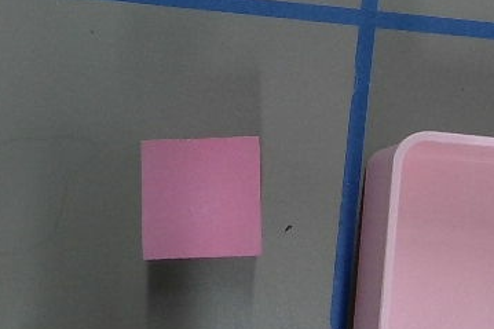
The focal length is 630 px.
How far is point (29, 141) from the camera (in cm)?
38.5
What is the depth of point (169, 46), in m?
0.39
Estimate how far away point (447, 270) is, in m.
0.38
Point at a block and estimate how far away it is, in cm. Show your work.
Pixel: (200, 182)
Edge pixels: (199, 139), (202, 256)
Apparent span = sqrt((202 - 199)^2 + (256 - 139)^2) = 117 px
Actual span: about 5.9 cm
Depth = focal length * actual span / apparent span = 630 * 5.9 / 117 = 31.8 cm
